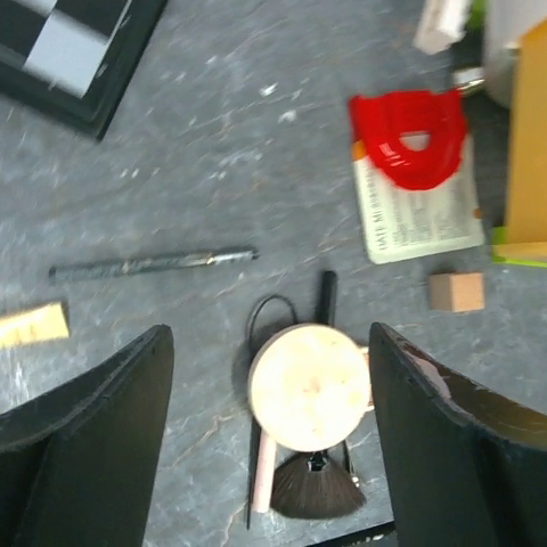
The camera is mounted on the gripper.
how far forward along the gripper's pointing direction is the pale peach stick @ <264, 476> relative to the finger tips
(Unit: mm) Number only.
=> 33
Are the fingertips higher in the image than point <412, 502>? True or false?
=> True.
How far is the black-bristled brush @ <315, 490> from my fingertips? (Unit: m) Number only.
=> 0.262
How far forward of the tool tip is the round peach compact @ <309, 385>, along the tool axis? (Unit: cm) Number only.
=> 8.0
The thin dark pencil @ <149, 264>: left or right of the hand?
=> left
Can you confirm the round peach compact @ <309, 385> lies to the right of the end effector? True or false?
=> True.
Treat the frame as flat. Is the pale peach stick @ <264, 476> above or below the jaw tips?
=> Below.
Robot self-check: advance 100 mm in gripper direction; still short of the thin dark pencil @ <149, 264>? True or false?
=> True.
